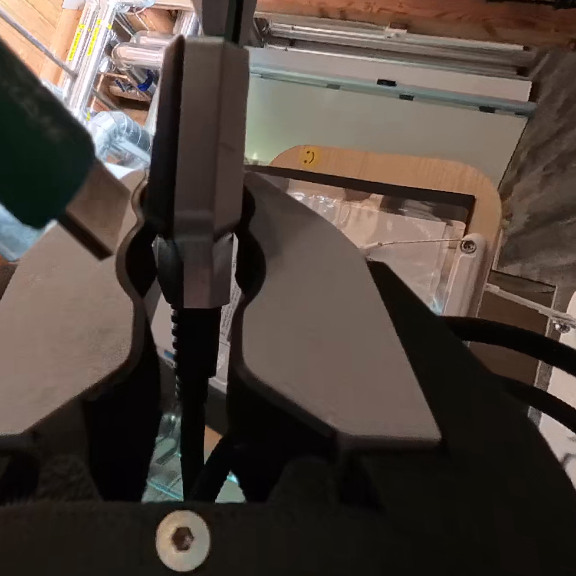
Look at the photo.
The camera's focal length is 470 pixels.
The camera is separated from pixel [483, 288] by 42.9 centimeters.
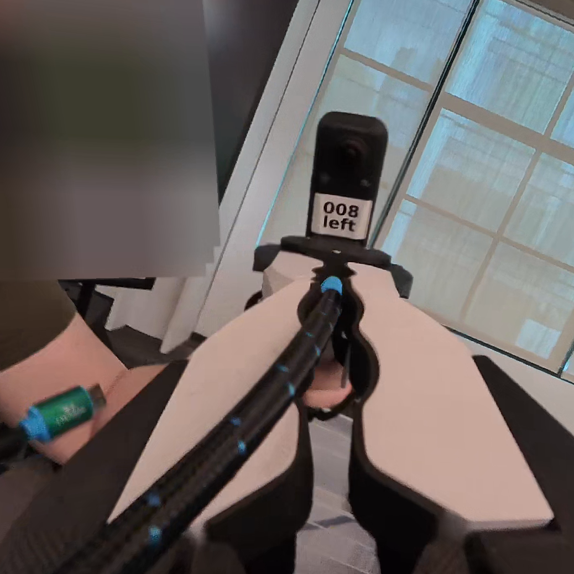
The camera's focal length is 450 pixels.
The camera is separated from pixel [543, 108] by 274.1 centimeters.
